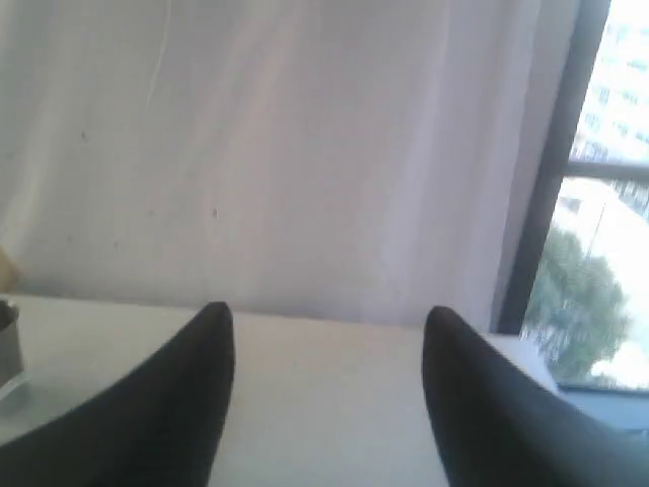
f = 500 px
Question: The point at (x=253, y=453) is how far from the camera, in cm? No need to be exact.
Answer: 55 cm.

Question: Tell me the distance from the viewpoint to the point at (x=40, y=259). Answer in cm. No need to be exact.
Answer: 80 cm.

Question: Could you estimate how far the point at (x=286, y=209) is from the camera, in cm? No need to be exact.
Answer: 73 cm.

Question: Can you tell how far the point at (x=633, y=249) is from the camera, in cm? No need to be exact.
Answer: 109 cm.

